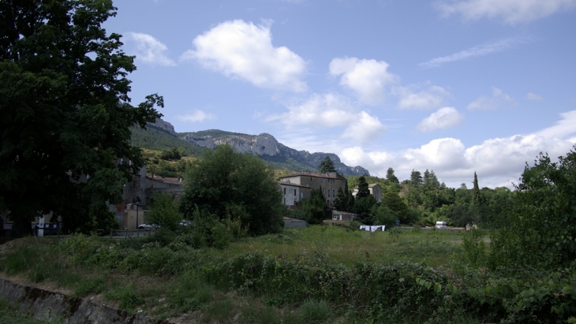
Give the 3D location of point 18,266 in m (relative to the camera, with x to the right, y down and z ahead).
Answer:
(-7.07, 2.73, 10.12)

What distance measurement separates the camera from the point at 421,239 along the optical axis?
40.3 meters

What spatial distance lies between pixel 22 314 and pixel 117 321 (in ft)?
8.69

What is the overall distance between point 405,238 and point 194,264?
3663 centimetres

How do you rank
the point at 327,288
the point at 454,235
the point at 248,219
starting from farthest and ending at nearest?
the point at 454,235, the point at 248,219, the point at 327,288

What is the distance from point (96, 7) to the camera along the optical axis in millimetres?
17469

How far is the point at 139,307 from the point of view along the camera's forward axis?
6918mm

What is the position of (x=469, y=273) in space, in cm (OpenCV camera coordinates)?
(253, 155, 538)

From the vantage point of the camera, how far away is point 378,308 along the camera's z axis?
18.4ft

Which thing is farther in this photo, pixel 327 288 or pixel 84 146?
pixel 84 146

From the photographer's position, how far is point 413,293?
17.7 feet

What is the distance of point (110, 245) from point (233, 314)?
582 centimetres

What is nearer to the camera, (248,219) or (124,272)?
(124,272)

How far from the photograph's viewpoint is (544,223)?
6488mm

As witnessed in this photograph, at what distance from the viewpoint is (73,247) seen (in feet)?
33.6

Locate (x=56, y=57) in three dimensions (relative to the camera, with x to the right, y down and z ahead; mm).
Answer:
(-9647, -4339, 16062)

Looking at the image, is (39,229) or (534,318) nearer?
(534,318)

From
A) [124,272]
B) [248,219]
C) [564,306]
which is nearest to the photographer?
[564,306]

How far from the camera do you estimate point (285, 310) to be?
6.16m

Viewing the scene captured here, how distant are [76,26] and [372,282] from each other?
17538mm

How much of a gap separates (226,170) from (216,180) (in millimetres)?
1750

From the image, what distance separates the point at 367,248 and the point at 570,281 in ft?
63.7

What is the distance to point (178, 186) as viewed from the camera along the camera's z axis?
72375 mm
